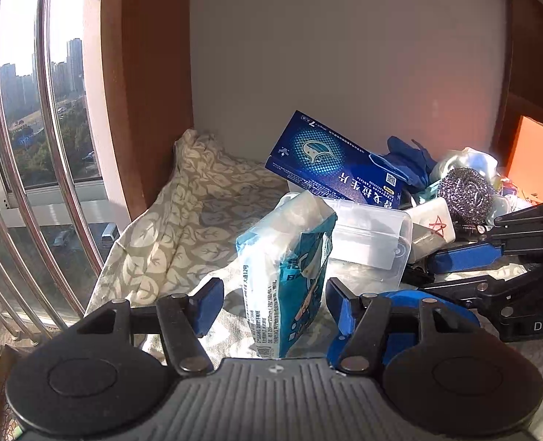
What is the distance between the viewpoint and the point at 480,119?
1.385ft

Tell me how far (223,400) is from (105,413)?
0.085 feet

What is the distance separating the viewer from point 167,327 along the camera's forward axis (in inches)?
3.08

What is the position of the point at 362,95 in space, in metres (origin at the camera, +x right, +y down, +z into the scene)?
(0.155, -0.217, 0.419)

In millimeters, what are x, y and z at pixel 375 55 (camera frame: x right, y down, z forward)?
(173, -281, 378)

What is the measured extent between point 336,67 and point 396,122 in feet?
0.490

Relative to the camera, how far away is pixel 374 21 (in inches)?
13.59

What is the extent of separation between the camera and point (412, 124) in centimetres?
44.3

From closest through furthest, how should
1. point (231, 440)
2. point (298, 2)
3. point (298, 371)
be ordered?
point (231, 440), point (298, 371), point (298, 2)

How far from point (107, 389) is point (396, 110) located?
1.718ft

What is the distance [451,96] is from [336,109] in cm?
24.2

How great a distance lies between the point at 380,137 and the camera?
1.505 feet

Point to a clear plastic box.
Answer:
(371, 231)

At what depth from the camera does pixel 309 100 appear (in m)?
0.427

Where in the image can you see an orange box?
(536,158)

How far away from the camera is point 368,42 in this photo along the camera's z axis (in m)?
0.367

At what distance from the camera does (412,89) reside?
407 millimetres

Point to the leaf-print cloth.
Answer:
(195, 217)

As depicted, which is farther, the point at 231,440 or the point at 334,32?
the point at 334,32
